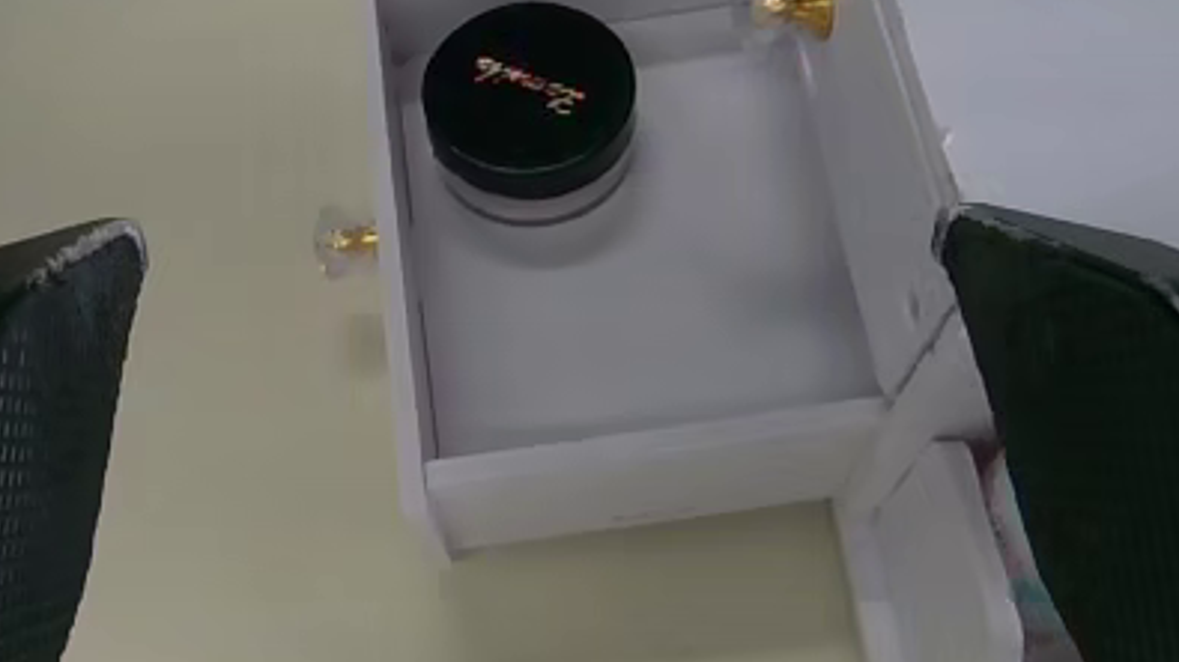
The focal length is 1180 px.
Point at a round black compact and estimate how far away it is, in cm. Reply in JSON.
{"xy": [529, 90], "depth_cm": 27.8}
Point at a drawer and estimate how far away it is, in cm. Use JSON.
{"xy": [655, 359], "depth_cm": 27.5}
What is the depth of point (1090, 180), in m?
0.178
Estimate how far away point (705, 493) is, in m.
0.245
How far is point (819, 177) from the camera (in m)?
0.291
